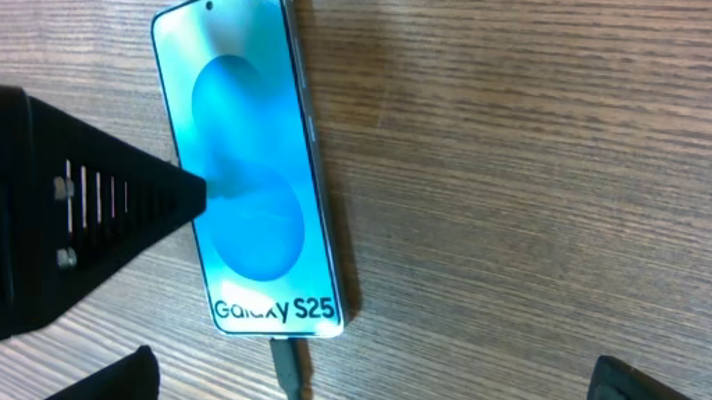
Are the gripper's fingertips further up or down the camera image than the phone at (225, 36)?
In the camera image, the gripper's fingertips appear further down.
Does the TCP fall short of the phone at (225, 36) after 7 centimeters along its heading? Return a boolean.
True
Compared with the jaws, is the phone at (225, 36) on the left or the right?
Should be left.
